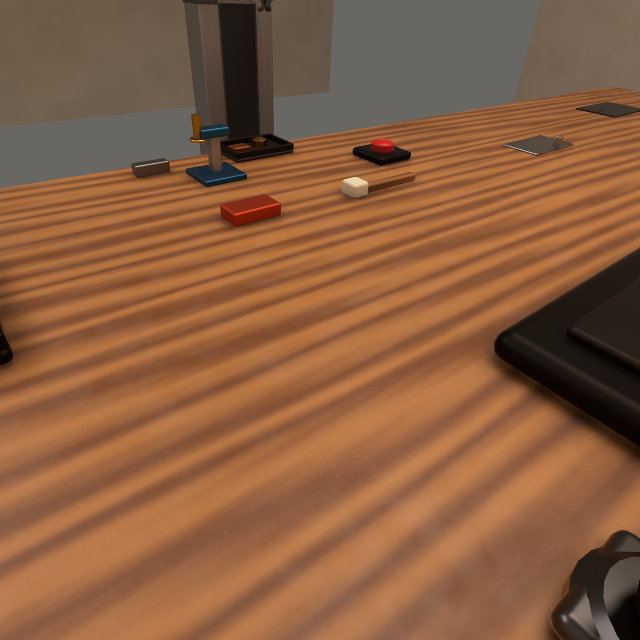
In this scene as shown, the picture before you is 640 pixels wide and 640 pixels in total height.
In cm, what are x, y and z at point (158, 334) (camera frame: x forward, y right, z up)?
(50.2, -17.9, -1.6)

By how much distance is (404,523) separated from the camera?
0.34 meters

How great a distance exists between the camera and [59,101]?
387.3 centimetres

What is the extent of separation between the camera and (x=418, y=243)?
27.86 inches

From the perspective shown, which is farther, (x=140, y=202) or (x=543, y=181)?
(x=543, y=181)

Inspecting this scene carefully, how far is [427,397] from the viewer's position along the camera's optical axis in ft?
1.45

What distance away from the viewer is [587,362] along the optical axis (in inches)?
17.17

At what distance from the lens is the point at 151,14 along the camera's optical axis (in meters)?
3.97

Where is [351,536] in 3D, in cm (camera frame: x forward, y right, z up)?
(32.8, 2.3, -15.7)

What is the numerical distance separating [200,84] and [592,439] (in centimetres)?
163.3

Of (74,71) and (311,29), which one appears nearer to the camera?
(74,71)

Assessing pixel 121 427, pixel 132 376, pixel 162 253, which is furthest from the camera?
pixel 162 253

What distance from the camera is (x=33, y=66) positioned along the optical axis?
3.65 m

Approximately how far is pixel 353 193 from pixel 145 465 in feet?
2.02

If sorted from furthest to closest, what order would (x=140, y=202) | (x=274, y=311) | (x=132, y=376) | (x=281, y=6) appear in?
(x=281, y=6)
(x=140, y=202)
(x=274, y=311)
(x=132, y=376)

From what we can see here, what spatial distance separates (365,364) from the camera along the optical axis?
477 millimetres

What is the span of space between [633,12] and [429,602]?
12.457ft

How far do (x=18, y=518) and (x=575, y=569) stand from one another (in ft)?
1.28

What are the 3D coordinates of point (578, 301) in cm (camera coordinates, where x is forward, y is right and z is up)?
(52.2, 29.8, 2.1)

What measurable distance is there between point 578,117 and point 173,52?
397.1 centimetres

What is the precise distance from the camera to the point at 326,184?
898mm

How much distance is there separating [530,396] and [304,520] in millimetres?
258

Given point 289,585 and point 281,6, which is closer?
point 289,585
